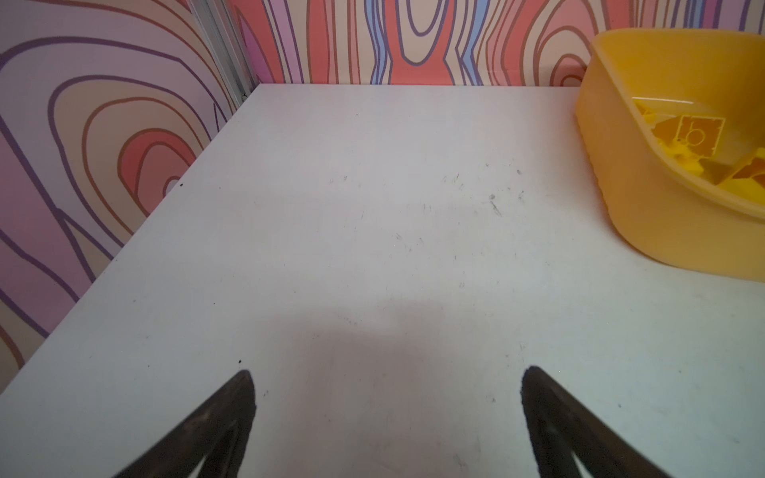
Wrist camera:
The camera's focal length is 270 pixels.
How far is the yellow tub at (662, 232) from the end effector fingertips? No need to be exact. Answer in a sentence.
Answer: The distance from the fingertips to the yellow tub at (662, 232) is 201 millimeters.
